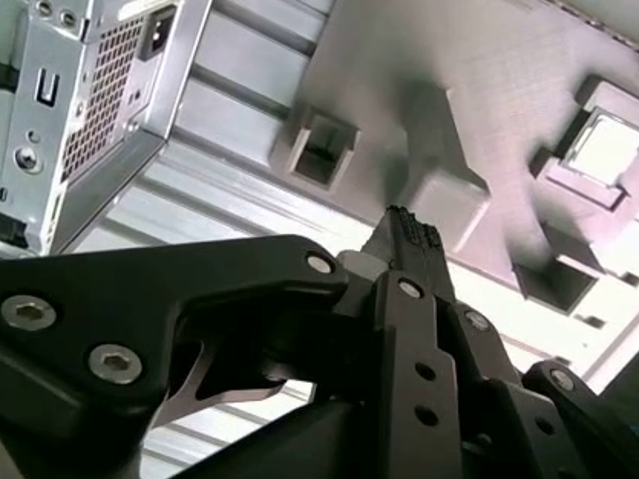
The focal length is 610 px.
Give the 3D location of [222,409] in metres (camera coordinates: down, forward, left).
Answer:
(0.136, 0.480, 0.077)

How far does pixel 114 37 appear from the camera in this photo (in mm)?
256

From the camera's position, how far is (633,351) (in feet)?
1.386

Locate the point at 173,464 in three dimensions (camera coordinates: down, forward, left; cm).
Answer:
(19.5, 51.8, 12.6)

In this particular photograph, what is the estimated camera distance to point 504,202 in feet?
1.221

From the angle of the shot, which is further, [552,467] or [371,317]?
[371,317]

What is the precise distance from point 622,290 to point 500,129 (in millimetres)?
150

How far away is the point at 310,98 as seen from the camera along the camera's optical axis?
1.170 ft

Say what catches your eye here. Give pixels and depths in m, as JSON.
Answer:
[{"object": "cpu", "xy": [609, 150], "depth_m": 0.337}]

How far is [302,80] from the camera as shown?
352 mm

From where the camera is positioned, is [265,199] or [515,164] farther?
[265,199]

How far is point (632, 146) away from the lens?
0.335 metres

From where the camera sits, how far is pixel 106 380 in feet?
0.238

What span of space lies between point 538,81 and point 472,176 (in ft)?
0.459

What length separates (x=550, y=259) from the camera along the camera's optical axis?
38.7cm

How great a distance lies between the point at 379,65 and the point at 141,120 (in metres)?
0.139

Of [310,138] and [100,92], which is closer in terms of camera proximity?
[100,92]

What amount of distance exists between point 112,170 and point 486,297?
0.252 meters
